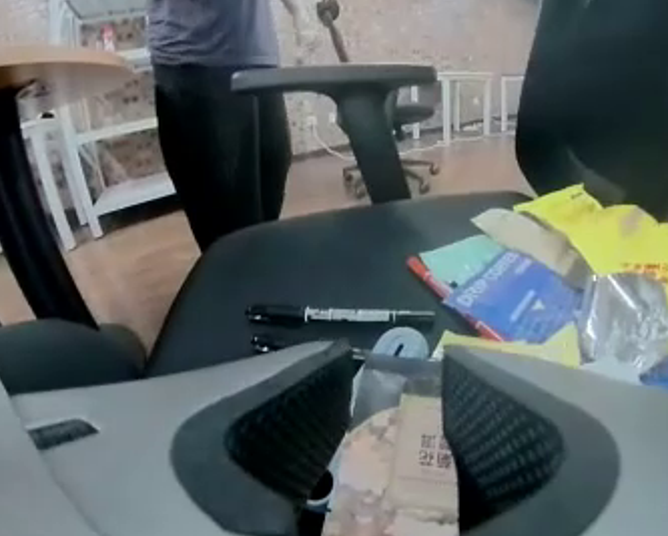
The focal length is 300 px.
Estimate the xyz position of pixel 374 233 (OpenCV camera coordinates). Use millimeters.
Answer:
(40, -34, 306)

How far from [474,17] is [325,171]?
303.6 centimetres

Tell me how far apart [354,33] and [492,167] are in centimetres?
187.2

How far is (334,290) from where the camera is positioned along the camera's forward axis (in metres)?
0.25

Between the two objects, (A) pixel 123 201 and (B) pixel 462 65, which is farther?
(B) pixel 462 65

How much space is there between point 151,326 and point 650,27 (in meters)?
1.36

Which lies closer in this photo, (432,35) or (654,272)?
(654,272)

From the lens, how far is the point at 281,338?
227 mm

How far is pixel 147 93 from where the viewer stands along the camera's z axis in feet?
6.33

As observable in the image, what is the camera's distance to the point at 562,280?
0.627ft

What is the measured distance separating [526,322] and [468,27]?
424.1 centimetres

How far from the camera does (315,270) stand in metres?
0.28

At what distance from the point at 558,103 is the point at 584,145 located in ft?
0.20

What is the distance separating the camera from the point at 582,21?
17.9cm

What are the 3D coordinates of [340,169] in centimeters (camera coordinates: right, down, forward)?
(3.1, -76.3, 230.3)

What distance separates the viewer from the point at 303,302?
24.9 centimetres

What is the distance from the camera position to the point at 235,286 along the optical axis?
27.6 cm

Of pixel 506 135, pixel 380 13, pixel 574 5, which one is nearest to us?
pixel 574 5

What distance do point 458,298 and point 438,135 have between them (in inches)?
120.68

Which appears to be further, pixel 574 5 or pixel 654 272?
pixel 574 5

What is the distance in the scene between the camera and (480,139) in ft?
8.75

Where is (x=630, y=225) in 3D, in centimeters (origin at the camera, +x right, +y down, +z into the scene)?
(23.8, -2.0, 17.3)

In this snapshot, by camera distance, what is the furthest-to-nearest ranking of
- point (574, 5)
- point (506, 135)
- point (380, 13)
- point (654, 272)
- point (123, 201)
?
point (506, 135)
point (380, 13)
point (123, 201)
point (574, 5)
point (654, 272)
